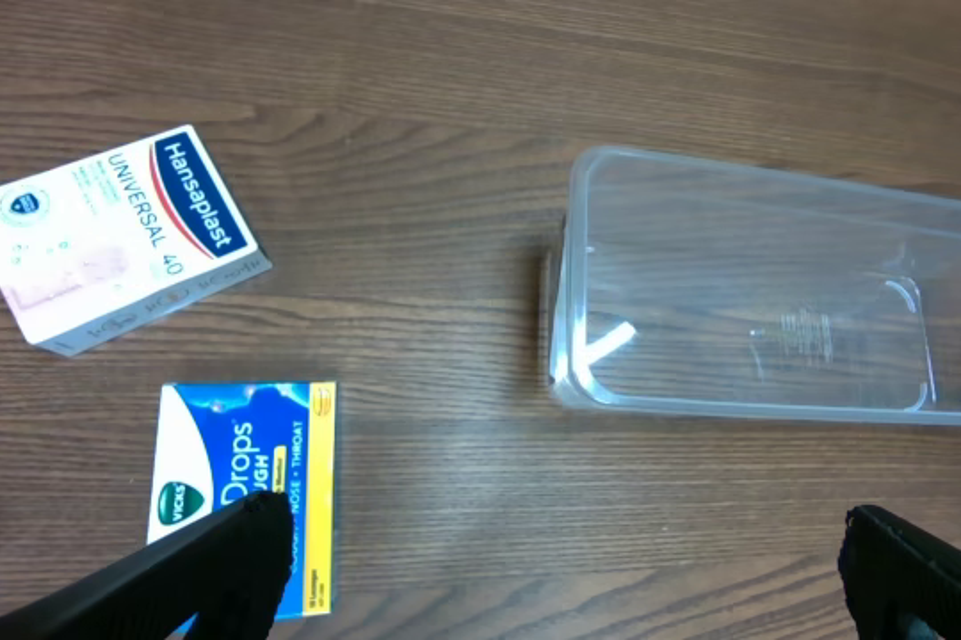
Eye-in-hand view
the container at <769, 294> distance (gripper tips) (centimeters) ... 35.3
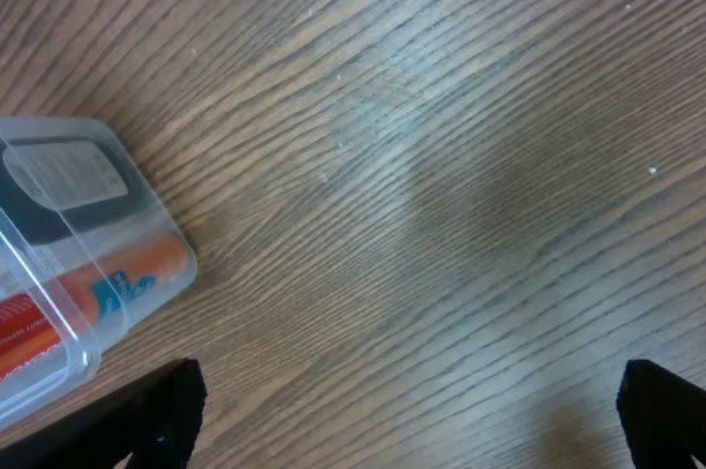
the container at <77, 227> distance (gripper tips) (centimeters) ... 19.4
